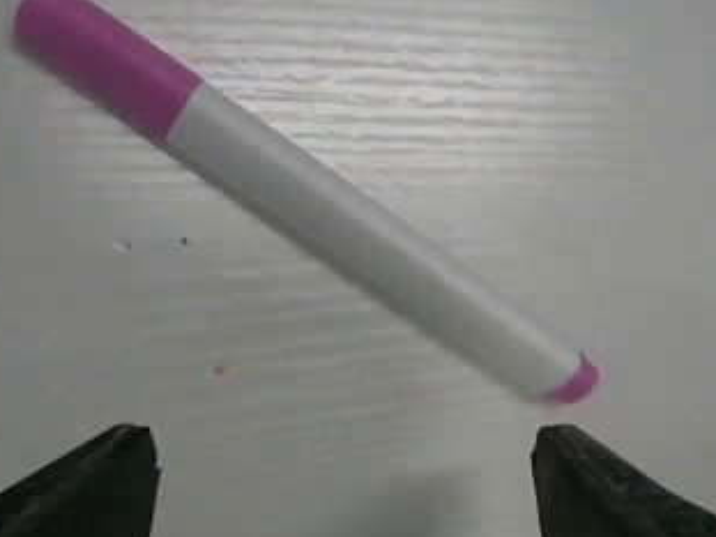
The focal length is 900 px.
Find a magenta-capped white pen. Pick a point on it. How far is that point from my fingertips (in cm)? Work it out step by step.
Where the fingertips would meet: at (341, 441), depth ≈ 14.9 cm
Magenta-capped white pen: at (65, 31), depth ≈ 14.8 cm
Forward = object depth - fingertip depth = 14.8 - 14.9 = -0.1 cm
Right of the fingertips ≈ -4.6 cm
Down from the fingertips ≈ -6.8 cm
Distance = sqrt(forward^2 + right^2 + down^2) = sqrt((-0.1)^2 + (-4.6)^2 + (-6.8)^2) = 8.2 cm
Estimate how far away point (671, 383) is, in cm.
19.1
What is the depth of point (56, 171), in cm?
15.3
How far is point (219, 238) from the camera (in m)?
0.162
